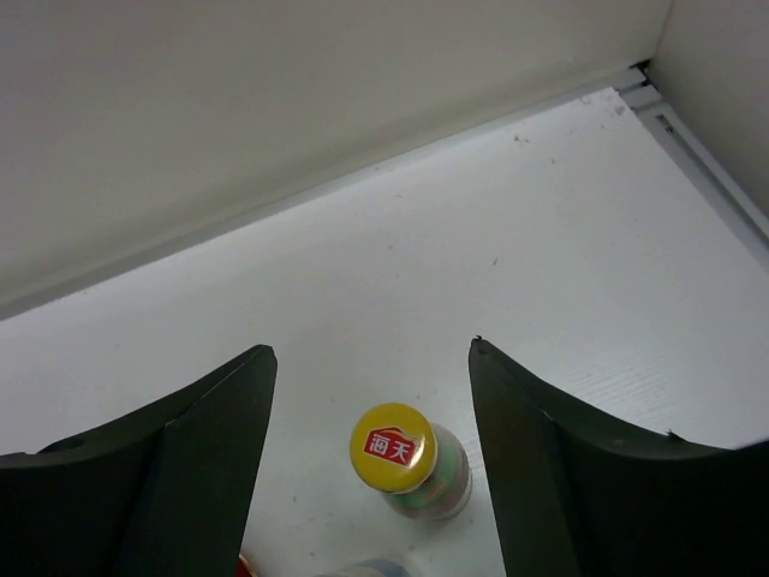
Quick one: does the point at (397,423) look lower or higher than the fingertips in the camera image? lower
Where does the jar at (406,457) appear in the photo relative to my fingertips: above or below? below
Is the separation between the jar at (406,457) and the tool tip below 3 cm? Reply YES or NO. NO
